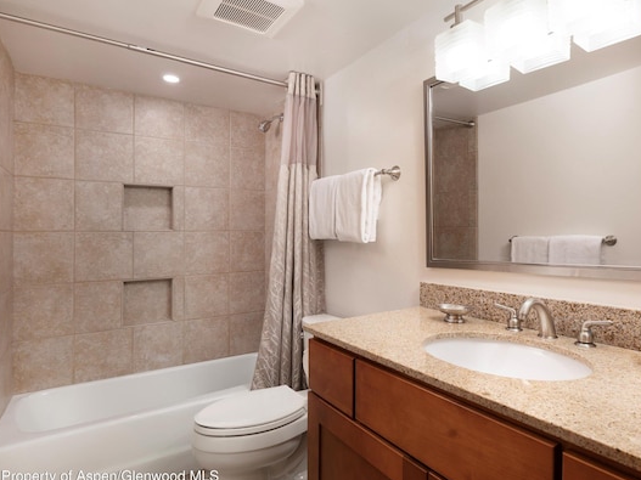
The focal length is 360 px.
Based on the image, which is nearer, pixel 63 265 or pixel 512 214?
pixel 512 214

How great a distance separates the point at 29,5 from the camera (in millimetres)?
1626

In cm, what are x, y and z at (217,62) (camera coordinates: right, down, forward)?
(-59, -102, 213)

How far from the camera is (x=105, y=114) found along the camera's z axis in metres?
2.49

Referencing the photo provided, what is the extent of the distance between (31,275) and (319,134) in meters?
1.95

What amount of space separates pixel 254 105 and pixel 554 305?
2.41 meters

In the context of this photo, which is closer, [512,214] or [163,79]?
[512,214]

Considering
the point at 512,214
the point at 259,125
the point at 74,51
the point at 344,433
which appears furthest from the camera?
the point at 259,125

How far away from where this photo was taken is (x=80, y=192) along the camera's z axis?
2.44 meters

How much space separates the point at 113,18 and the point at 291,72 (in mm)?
897

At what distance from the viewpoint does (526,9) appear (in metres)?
1.07

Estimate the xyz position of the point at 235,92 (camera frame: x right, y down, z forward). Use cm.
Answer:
(-57, -101, 253)

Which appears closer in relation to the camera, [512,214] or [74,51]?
[512,214]

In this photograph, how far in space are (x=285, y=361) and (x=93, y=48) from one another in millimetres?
1969

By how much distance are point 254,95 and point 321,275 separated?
1.35 metres

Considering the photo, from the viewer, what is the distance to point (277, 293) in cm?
213

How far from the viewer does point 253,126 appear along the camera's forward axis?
3.00m

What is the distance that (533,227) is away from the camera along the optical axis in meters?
1.19

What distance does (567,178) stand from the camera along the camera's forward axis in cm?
109

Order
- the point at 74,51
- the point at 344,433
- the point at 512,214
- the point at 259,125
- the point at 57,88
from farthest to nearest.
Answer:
1. the point at 259,125
2. the point at 57,88
3. the point at 74,51
4. the point at 512,214
5. the point at 344,433

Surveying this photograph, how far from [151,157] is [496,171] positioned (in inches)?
89.6

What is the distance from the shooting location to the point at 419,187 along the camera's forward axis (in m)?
1.63

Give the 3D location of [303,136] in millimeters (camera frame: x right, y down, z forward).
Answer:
(-95, -620, 2192)
